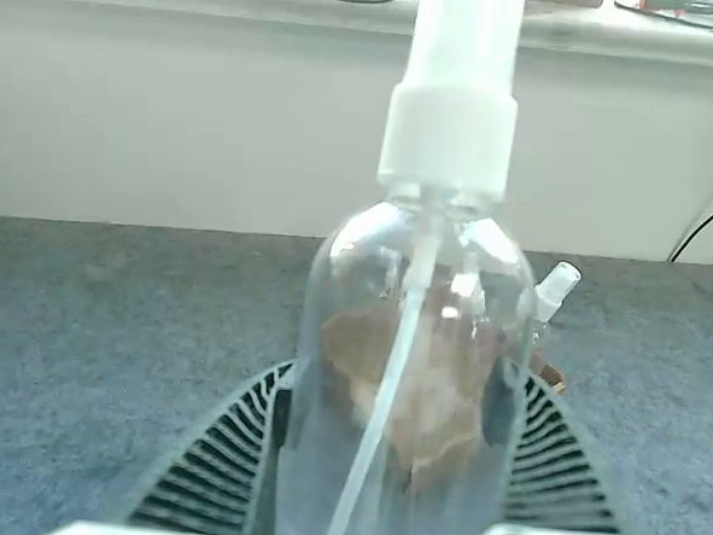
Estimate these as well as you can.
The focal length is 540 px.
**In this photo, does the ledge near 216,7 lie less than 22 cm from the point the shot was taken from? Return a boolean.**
false

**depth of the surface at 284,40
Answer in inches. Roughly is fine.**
22 in

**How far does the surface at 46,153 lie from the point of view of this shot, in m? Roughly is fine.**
0.62 m

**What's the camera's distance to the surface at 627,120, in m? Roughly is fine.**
0.61 m

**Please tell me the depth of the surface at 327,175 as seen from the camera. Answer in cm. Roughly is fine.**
64 cm

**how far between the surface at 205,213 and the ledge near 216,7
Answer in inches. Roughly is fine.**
9 in

